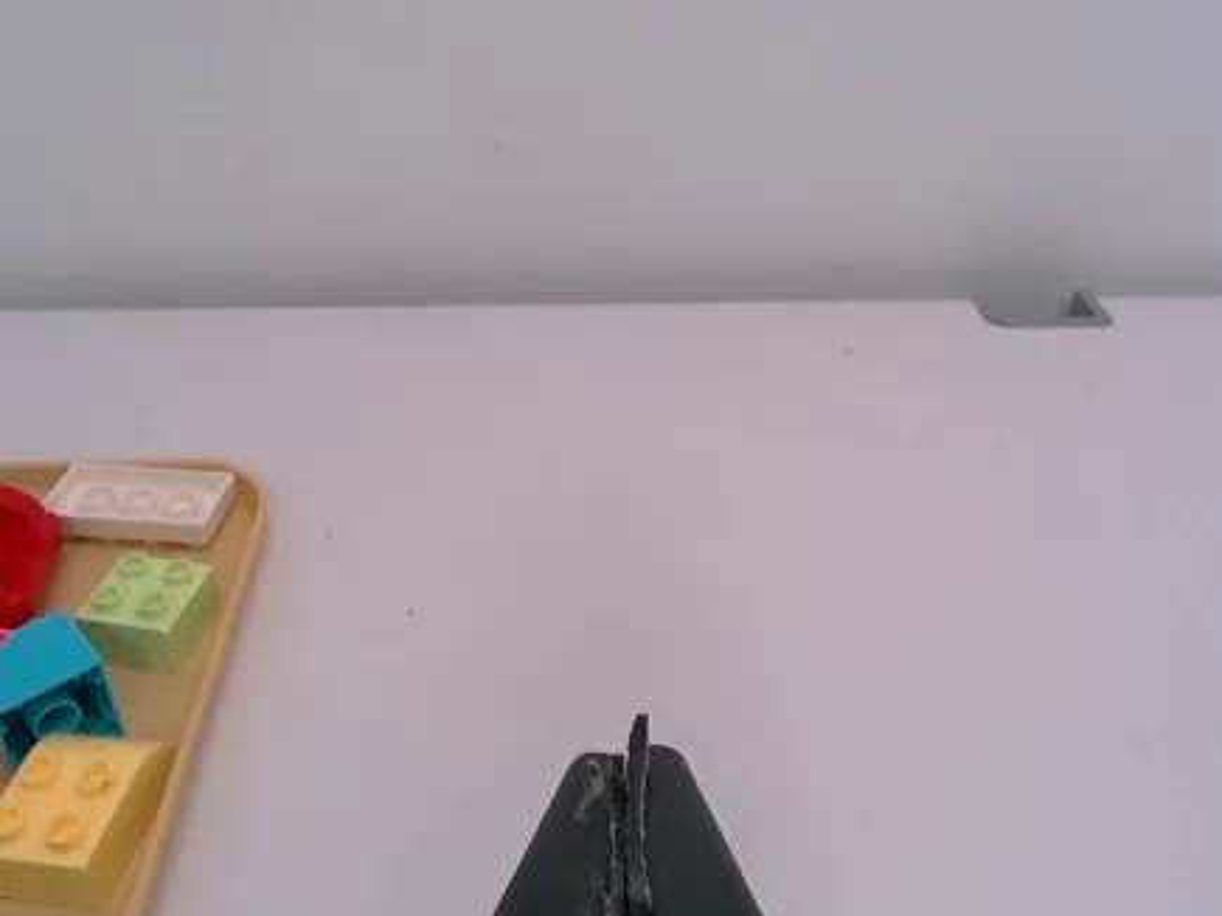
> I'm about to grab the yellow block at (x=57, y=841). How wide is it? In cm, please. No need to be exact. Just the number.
4
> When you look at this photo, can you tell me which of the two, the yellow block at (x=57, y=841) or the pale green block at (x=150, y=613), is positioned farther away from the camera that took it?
pale green block
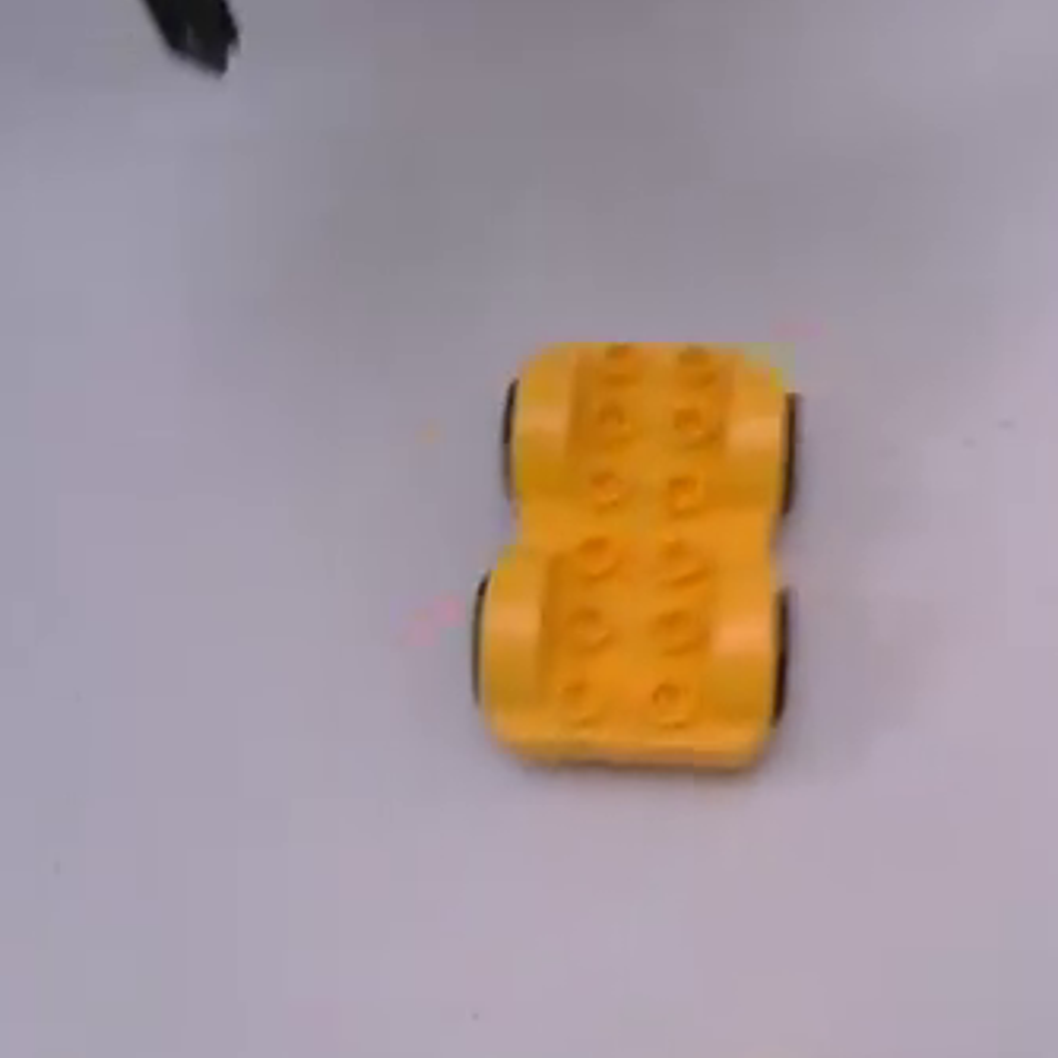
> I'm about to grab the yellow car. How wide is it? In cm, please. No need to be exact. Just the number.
5
